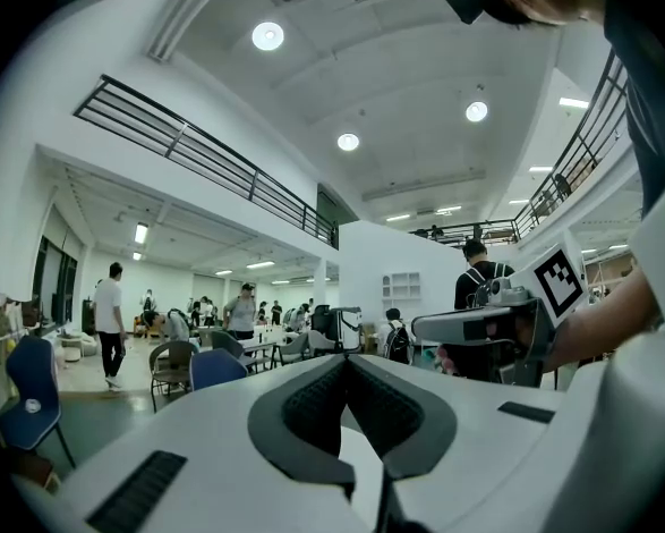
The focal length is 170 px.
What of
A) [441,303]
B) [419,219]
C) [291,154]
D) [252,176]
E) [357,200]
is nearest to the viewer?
[252,176]

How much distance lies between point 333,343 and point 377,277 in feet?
9.71

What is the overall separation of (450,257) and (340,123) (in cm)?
540.3

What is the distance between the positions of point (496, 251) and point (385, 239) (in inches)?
170.10

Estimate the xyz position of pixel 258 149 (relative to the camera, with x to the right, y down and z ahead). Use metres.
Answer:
(-1.850, -2.889, 3.631)

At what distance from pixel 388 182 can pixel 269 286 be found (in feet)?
25.61

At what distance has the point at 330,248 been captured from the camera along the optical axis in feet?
18.76

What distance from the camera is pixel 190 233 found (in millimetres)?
3521

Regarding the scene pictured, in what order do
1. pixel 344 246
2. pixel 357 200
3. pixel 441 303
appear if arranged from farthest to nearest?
1. pixel 357 200
2. pixel 344 246
3. pixel 441 303

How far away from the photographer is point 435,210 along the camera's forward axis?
29.230 ft

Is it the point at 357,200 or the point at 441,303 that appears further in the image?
the point at 357,200

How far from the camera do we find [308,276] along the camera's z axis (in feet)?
27.91

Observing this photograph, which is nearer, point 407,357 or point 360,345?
point 407,357

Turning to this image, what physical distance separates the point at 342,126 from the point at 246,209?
4350 millimetres

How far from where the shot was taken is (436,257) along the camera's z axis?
4374 millimetres

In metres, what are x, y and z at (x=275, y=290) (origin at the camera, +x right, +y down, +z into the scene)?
(-3.038, 1.292, 8.940)

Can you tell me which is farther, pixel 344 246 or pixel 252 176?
pixel 344 246

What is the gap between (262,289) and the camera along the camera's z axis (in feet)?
27.40

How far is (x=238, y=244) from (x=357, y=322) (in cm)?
381.7

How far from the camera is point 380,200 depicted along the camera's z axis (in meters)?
8.65

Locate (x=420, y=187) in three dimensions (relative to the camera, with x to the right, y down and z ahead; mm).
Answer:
(4226, -3868, 7273)

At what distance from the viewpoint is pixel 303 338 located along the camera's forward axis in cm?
236.6

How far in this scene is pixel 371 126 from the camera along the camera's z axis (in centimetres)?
465.8
